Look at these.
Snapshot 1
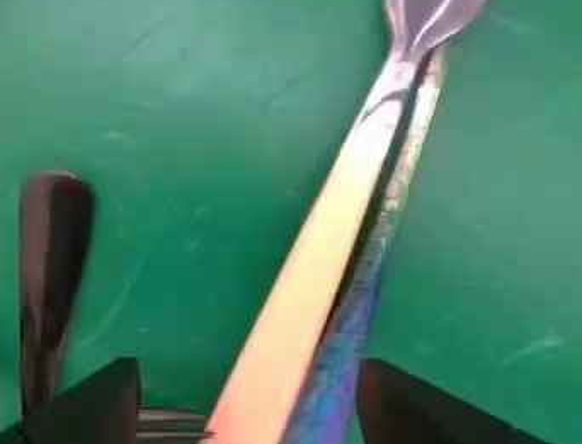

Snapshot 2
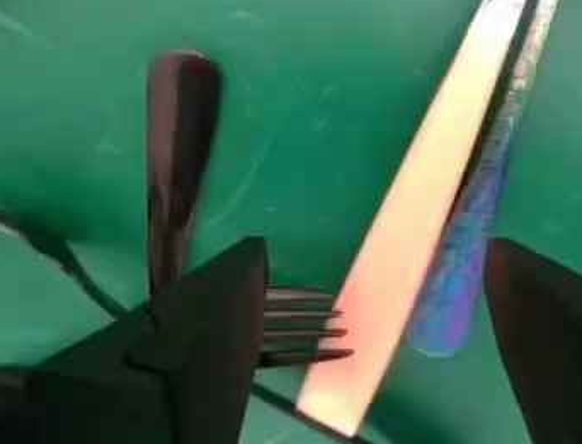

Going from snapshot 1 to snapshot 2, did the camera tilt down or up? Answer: down
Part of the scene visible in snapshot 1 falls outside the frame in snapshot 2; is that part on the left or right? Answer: right
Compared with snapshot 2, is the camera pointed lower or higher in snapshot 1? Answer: higher
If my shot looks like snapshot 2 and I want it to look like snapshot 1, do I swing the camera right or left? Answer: right
